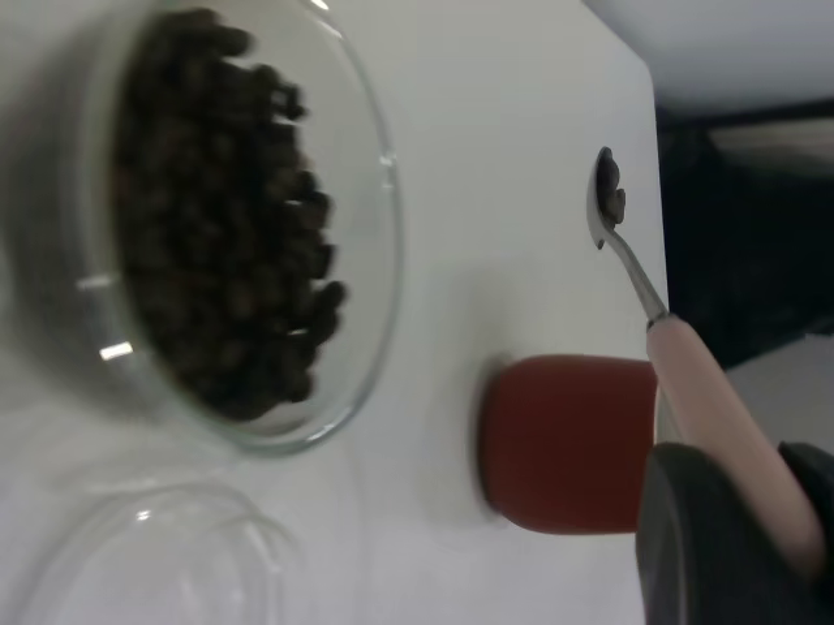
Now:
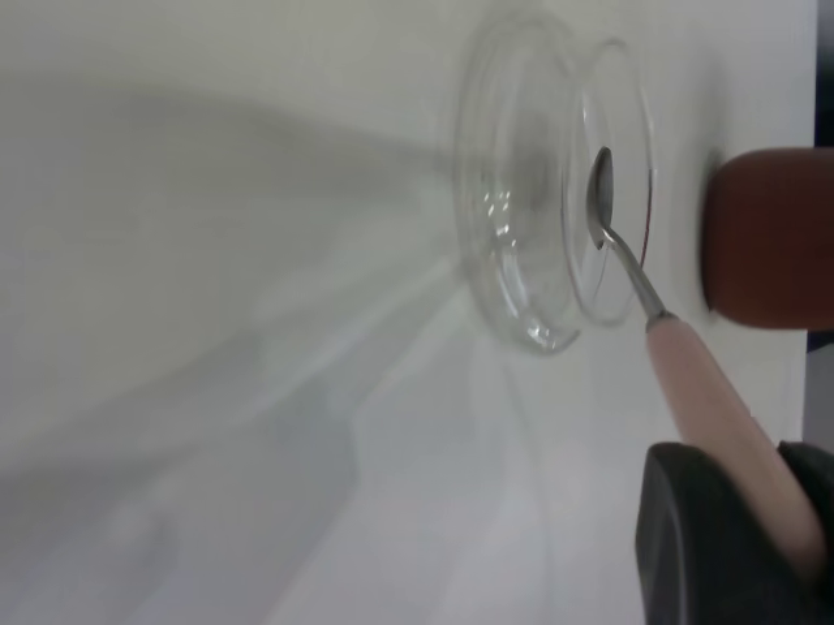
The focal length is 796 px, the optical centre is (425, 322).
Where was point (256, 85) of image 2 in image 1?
out of view
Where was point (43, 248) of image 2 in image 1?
out of view
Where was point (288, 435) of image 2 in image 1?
out of view
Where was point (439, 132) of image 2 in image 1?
out of view
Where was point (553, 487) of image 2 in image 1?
out of view
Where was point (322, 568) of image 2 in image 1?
out of view
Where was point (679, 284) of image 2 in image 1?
[447, 527]
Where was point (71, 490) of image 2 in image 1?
out of view
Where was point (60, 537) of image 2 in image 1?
out of view
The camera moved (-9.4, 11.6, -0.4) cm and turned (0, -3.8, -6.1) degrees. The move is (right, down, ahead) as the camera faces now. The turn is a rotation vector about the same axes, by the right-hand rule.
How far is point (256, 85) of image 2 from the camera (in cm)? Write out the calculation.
Same point in image 1: out of view, so can't triangulate
Depth ≈ 13.2 cm
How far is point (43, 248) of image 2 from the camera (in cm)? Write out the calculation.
Same point in image 1: out of view, so can't triangulate
Depth ≈ 10.1 cm
